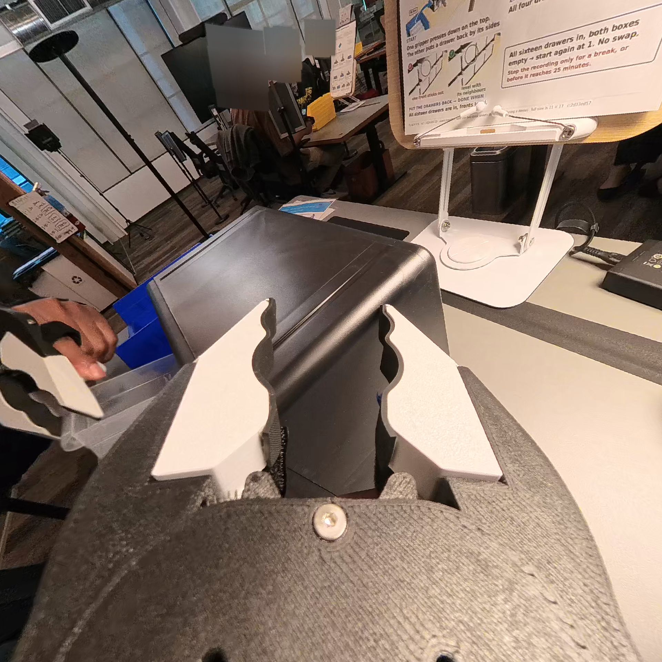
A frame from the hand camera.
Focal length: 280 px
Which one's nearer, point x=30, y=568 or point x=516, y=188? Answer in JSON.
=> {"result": "point x=30, y=568"}
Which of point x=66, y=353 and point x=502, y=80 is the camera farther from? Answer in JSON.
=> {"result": "point x=502, y=80"}
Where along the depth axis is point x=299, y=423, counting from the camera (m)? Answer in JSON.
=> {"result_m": 0.152}
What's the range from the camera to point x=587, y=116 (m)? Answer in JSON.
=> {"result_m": 0.269}
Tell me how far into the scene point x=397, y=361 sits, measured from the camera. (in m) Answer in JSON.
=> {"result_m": 0.099}
